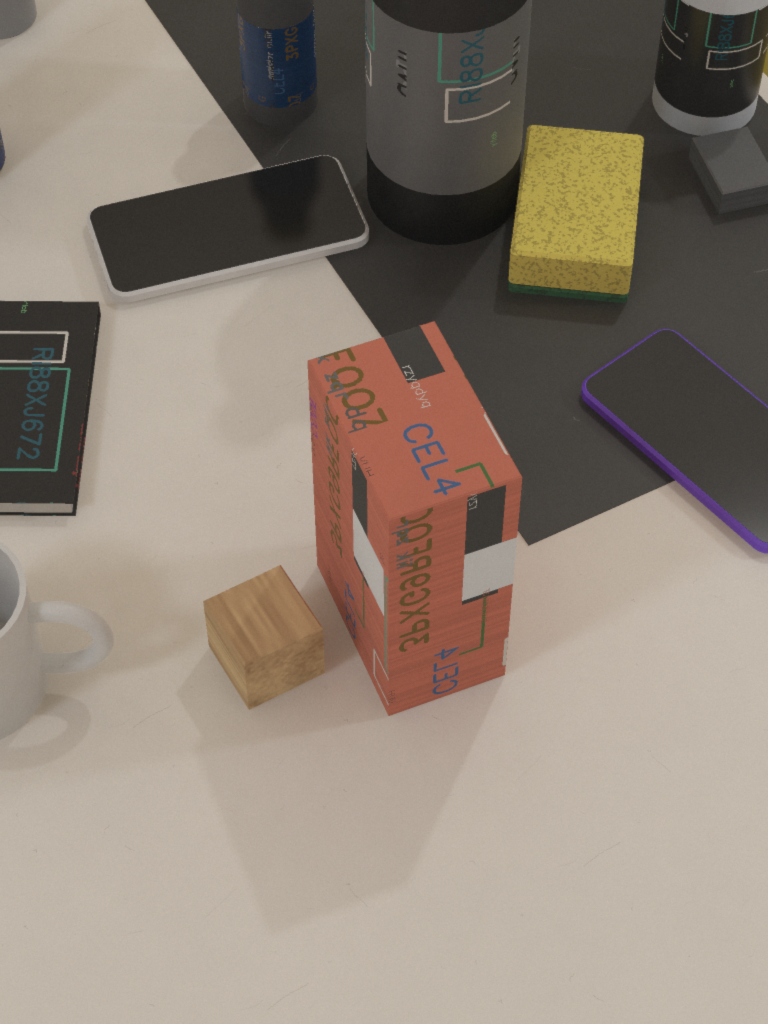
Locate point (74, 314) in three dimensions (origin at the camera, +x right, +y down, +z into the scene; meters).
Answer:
(-0.169, -0.108, 1.128)

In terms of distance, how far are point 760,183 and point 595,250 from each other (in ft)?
0.396

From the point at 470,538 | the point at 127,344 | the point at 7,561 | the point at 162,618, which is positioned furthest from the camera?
the point at 127,344

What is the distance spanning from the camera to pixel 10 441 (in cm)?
107.6

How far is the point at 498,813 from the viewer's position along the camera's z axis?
96.0cm

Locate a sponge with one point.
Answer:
[576,214]

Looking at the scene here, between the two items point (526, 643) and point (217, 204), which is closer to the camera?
point (526, 643)

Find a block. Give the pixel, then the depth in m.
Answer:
(731, 169), 1.184 m

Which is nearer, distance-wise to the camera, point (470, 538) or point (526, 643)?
point (470, 538)

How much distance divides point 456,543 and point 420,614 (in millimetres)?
49

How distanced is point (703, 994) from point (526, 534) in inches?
10.14

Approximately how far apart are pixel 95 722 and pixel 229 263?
296mm

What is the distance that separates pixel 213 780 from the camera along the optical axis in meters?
0.971

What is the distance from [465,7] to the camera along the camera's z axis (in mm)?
1035

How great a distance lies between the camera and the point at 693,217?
1.186 meters

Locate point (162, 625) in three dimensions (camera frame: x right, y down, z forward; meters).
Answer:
(-0.110, 0.056, 1.022)

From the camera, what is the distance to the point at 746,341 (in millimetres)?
1130

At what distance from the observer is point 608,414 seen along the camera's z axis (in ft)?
3.580

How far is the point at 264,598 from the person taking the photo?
981 millimetres
